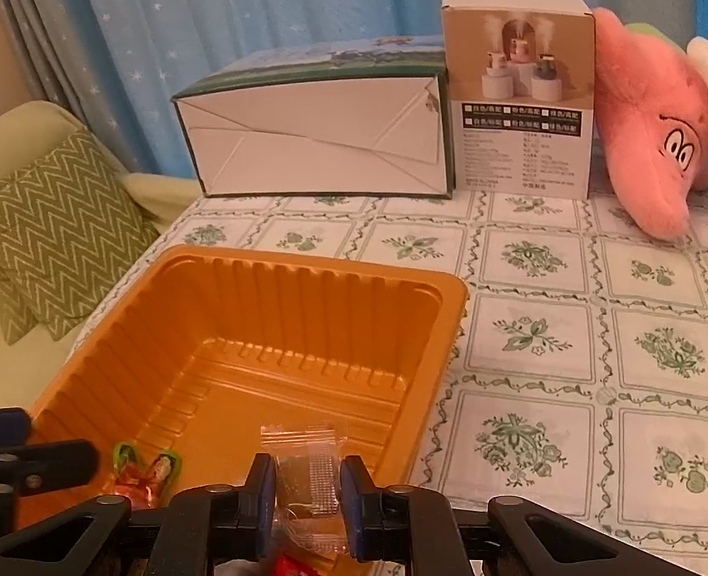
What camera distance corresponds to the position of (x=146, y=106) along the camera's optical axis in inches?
43.29

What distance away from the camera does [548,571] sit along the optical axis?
6.0 centimetres

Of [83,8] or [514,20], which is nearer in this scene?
[514,20]

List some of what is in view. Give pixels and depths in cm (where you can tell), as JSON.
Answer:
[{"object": "orange tray", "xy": [308, 282], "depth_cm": 30.4}, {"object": "clear-wrapped snack", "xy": [308, 480]}]

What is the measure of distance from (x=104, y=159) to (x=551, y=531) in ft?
4.11

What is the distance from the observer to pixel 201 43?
0.93 meters

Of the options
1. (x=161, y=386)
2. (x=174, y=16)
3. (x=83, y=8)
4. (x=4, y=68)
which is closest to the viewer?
(x=161, y=386)

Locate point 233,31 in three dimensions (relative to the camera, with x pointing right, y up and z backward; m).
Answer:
(-0.220, 0.508, -0.854)

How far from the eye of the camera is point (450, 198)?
462 millimetres

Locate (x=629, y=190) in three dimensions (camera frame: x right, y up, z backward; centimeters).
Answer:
(24.3, 9.2, -38.2)

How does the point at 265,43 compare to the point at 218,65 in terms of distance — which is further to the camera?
the point at 218,65

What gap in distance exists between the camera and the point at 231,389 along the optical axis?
1.042 feet

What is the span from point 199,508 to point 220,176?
1.569ft

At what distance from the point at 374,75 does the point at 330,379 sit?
0.877 feet

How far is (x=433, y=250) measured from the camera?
0.40 m

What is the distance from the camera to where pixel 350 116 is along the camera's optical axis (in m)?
0.44

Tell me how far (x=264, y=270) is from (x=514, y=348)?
169 mm

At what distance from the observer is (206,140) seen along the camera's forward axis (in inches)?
19.30
